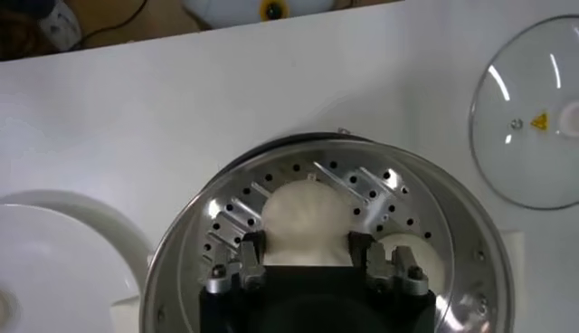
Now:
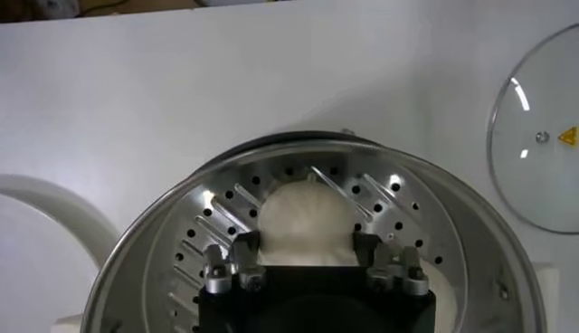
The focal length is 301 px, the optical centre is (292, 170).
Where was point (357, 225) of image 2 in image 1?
[356, 210]
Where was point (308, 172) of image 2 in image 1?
[311, 168]
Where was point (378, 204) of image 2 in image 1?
[373, 190]
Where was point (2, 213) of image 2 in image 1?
[40, 223]
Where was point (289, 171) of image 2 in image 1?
[296, 167]
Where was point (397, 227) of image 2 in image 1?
[390, 209]
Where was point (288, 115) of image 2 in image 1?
[288, 119]
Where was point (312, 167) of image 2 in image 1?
[315, 163]
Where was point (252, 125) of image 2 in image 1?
[257, 130]
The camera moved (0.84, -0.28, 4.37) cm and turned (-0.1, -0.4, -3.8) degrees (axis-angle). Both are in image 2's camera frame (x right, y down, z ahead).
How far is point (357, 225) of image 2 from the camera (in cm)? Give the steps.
Match in image 1: (356, 210)
Lens distortion: small
Without the rotation = (356, 210) rotated by (0.1, 0.4, 3.8) degrees = (355, 214)
Disparity in y = 214 − 225 = -11 px
Pixels from centre = 214 − 170 = 44 px
Depth = (focal length × move down − pixels from centre × move ahead) ÷ disparity = (301 × (-0.28) − 44 × 4.37) ÷ (-11) = (-84.28 − 192.28) ÷ (-11) = -276.56 ÷ (-11) = 25.1 cm
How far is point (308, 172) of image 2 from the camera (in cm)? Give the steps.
Match in image 1: (311, 168)
Lens distortion: small
Without the rotation = (311, 168) rotated by (0.1, 0.4, 3.8) degrees = (313, 169)
Disparity in x = 313 − 308 = 5 px, too small to triangulate
Depth ≈ 24.0 cm
